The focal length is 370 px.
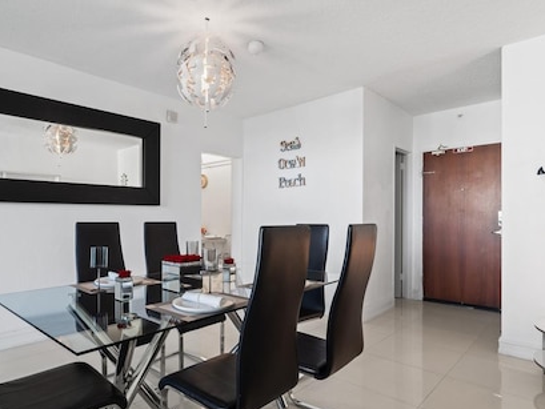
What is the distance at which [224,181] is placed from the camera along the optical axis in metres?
7.58

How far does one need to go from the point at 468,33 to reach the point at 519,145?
1.01 meters

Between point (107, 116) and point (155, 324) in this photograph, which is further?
point (107, 116)

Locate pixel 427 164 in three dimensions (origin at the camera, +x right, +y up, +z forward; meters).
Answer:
(2.09, 0.53, 5.52)

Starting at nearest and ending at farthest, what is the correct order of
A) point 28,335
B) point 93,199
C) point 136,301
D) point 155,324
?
point 155,324, point 136,301, point 28,335, point 93,199

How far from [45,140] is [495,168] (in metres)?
5.17

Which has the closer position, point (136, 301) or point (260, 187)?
point (136, 301)

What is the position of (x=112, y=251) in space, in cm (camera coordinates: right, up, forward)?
(-130, -38, 278)

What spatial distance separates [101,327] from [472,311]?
15.9 feet

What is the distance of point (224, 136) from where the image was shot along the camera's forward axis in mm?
5179

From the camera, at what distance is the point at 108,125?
3736 millimetres

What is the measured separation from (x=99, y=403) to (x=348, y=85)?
13.0 feet

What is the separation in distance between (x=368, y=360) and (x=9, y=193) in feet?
11.1

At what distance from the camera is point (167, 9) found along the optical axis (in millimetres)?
2606

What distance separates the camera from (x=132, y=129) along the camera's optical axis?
395cm

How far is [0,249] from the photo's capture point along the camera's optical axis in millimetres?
2875

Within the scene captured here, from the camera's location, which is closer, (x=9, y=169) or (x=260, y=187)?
(x=9, y=169)

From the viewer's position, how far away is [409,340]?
3.64m

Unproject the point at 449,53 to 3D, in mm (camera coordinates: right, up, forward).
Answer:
(1542, 1329, 3655)

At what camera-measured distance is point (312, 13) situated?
281cm

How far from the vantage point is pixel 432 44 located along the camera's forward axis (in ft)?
11.3

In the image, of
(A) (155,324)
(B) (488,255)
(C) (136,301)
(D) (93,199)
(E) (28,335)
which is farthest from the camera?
(B) (488,255)

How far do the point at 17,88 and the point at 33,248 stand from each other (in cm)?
145
